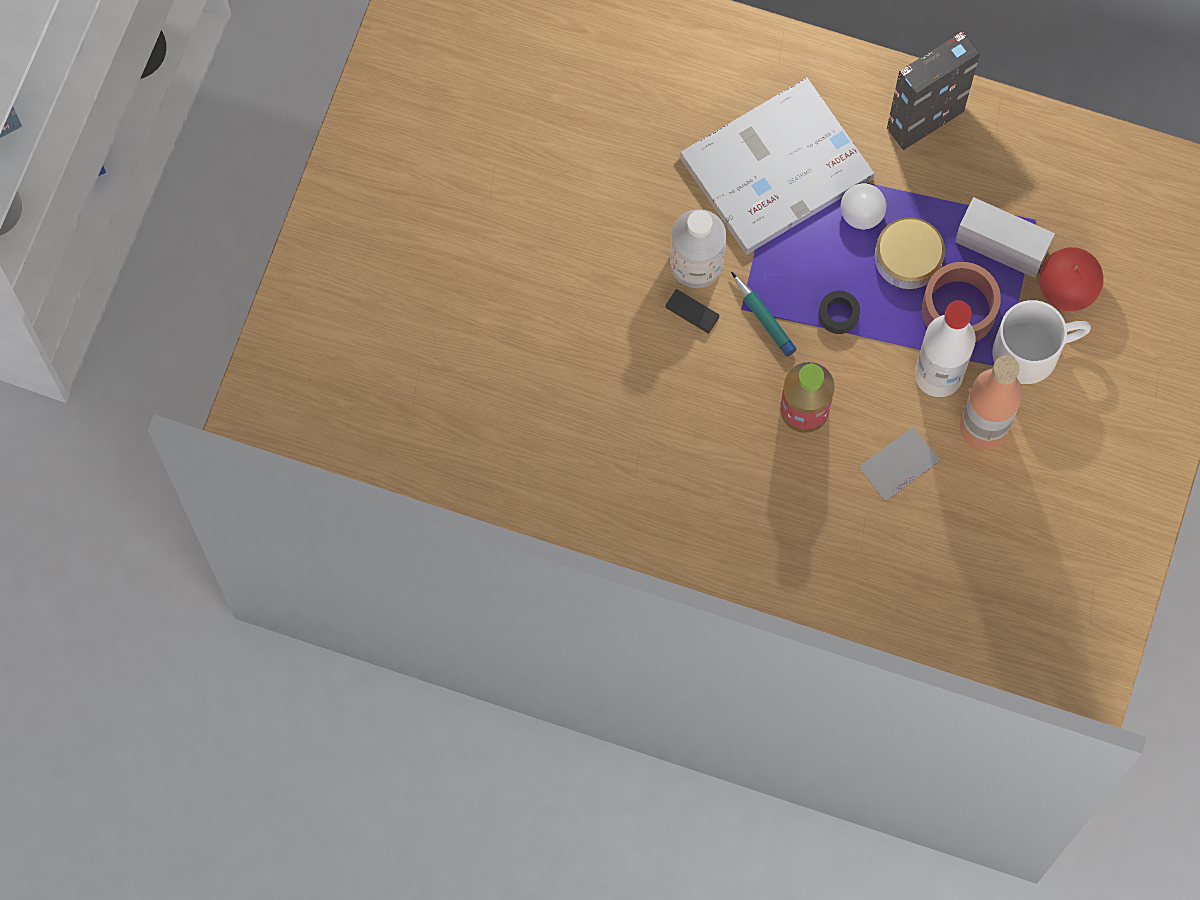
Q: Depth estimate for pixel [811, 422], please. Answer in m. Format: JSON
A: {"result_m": 3.92}
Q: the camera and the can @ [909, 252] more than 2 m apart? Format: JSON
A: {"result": true}
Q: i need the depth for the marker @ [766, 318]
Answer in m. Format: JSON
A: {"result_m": 3.98}
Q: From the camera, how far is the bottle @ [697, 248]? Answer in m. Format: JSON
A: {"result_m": 3.91}
